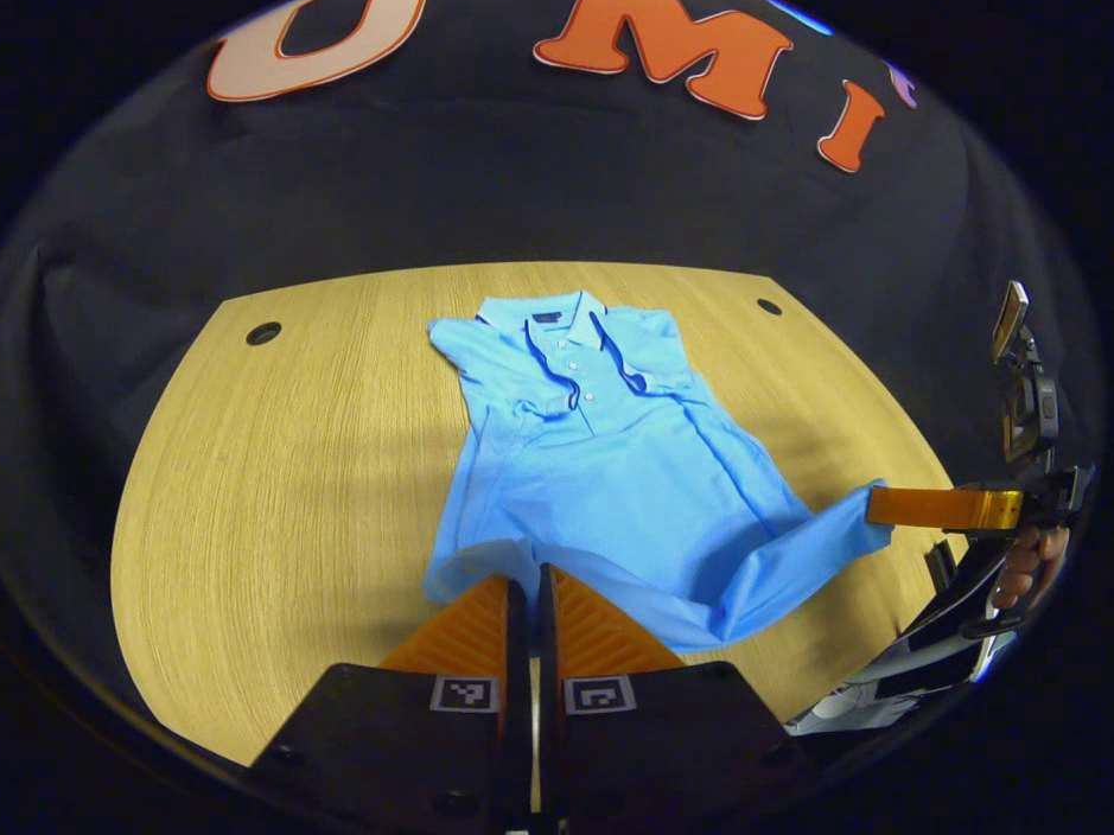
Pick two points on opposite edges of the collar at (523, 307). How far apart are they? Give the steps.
True span ≈ 14.9 cm
Opposite edges: (483, 301), (593, 319)
Span in the image = sqrt((593 - 483)^2 + (319 - 301)^2) = 111 px
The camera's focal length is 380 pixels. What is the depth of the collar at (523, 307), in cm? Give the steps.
Depth = focal length * true span / span in the image = 380 * 14.9 / 111 = 51.0 cm
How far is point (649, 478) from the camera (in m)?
0.324
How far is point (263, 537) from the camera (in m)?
0.254
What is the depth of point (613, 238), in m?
0.545
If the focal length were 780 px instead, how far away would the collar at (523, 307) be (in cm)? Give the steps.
Depth = focal length * true span / span in the image = 780 * 14.9 / 111 = 104.7 cm
